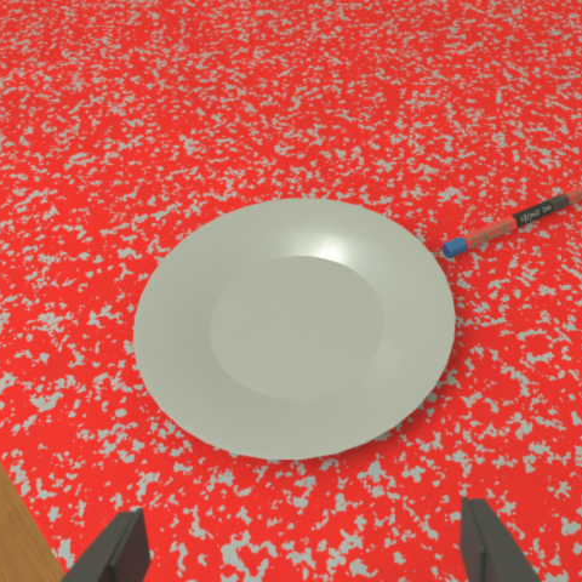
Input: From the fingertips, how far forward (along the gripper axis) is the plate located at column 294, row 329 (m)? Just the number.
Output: 0.193
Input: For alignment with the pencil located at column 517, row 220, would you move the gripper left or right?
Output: right
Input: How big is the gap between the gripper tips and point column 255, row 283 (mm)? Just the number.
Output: 226
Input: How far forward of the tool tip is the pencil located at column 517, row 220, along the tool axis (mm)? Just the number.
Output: 254
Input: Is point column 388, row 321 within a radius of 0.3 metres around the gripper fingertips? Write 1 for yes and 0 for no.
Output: 1
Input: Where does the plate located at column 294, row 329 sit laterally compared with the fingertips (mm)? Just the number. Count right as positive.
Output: -17
